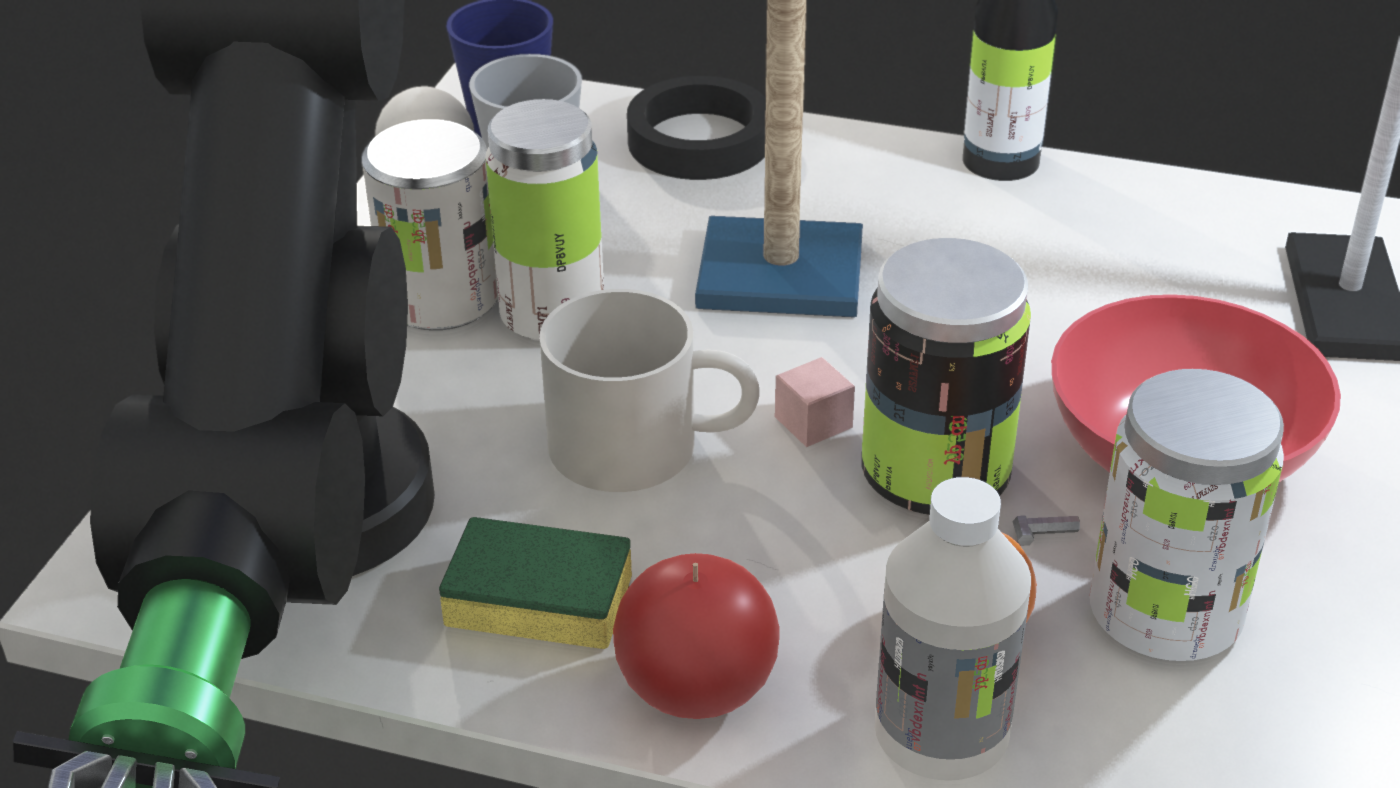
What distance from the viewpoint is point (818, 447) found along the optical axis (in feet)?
3.571

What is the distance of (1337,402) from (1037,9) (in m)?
0.346

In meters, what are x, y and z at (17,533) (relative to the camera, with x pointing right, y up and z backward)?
(-0.720, -0.147, -2.022)

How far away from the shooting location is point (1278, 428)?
89.2cm

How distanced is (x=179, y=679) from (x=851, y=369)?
0.485 m

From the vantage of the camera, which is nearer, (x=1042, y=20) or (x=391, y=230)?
(x=391, y=230)

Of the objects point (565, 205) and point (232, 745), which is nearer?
point (232, 745)

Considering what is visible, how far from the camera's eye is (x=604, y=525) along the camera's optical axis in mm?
1039

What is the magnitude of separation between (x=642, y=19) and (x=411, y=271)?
1.827 metres

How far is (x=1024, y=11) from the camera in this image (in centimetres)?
123.0

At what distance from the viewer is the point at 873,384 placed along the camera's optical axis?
1.014 m

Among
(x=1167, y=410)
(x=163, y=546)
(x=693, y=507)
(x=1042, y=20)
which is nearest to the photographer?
(x=163, y=546)

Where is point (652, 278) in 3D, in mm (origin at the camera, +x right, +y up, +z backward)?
(-30, 73, -1219)

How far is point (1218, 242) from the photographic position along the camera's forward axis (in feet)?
4.086

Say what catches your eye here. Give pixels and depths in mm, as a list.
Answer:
- sponge [536,582]: 965 mm
- mug [632,411]: 1025 mm

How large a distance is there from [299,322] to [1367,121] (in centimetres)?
210.7

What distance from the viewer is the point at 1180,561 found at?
0.909 metres

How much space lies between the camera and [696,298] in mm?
1186
